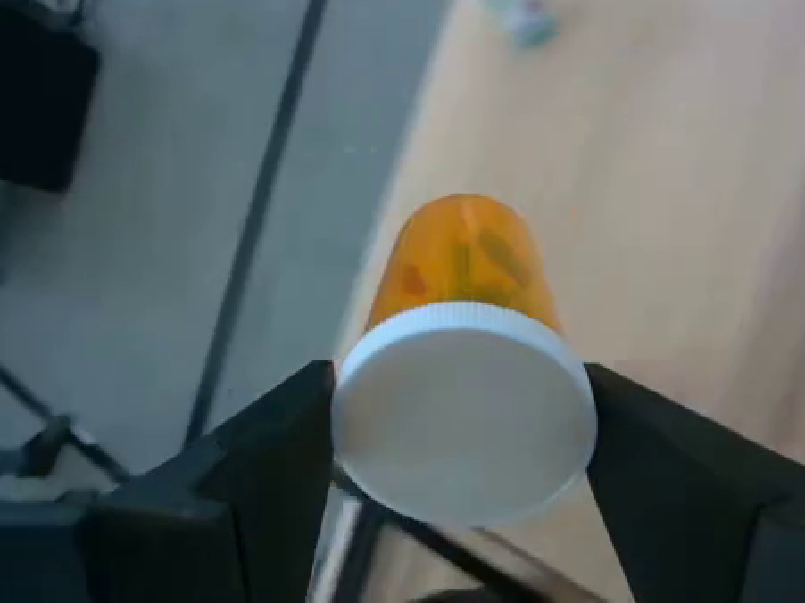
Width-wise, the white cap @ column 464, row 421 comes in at 4.1 centimetres.
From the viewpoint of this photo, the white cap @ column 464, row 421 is 9.0 centimetres away.
